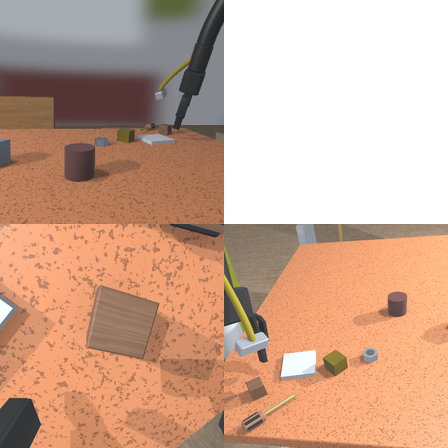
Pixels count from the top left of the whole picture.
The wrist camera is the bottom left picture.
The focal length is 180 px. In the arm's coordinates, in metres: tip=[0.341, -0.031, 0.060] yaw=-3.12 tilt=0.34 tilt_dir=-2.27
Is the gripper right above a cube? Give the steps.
Cube: pixel (120, 322)
Where the gripper would land: (116, 377)
Offset right in the picture ≈ -0.001 m
Offset up in the picture ≈ 0.045 m
Picture right, in the arm's axes = (cos(yaw), sin(yaw)) = (cos(-3.12), sin(-3.12)) = (-1.000, -0.022)
Picture up, in the arm's axes = (-sin(yaw), cos(yaw)) = (0.022, -1.000)
Move = offset right × picture right + offset up × picture up = -0.001 × (-1.000, -0.022) + 0.045 × (0.022, -1.000) = (0.002, -0.045) m
New position = tip + move = (0.341, -0.031) + (0.002, -0.045) = (0.343, -0.076) m
Length of the move = √(0.002² + (-0.045)²) = 0.045 m
Lined up (within 0.02 m)? 0.045 ≥ 0.02, so no
